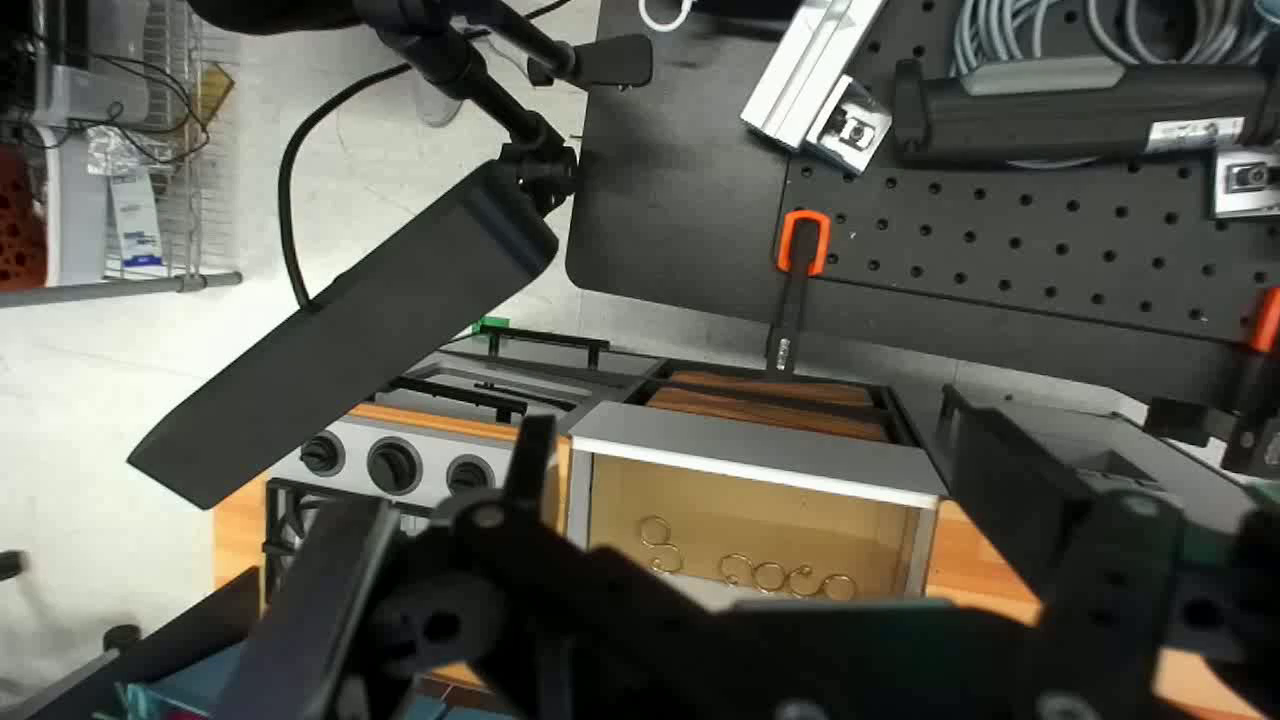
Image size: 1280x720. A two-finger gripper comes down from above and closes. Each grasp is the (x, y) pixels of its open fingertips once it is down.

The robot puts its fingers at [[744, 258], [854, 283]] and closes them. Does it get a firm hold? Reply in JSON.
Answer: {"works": true}

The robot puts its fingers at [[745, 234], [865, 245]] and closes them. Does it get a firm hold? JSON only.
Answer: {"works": true}

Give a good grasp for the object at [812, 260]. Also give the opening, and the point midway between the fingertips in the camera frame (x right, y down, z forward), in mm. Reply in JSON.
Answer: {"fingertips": [[767, 291], [821, 297]], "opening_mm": 36, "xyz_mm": [101, -45, 486]}

